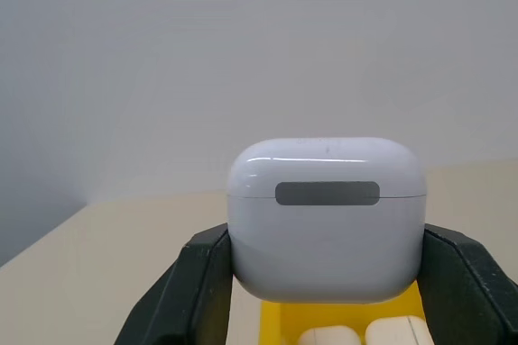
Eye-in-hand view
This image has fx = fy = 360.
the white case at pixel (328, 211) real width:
5 cm
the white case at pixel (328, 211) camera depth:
8 cm
